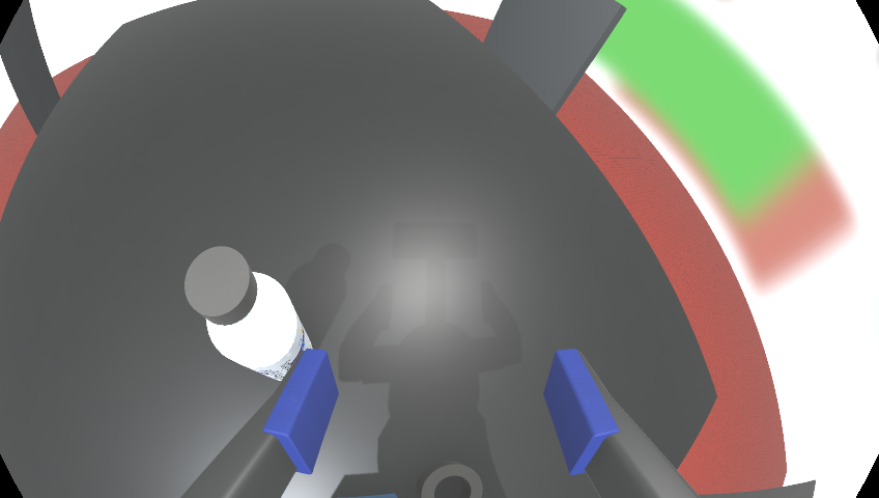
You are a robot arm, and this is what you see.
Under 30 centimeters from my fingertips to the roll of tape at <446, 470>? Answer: Yep
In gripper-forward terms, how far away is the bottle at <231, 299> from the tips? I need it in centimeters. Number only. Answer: 0.8
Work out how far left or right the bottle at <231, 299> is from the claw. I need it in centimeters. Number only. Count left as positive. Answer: 7.9
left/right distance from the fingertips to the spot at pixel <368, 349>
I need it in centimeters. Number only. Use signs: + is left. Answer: 6.4
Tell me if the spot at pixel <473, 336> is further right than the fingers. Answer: Yep
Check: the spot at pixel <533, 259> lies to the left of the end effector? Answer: Nope
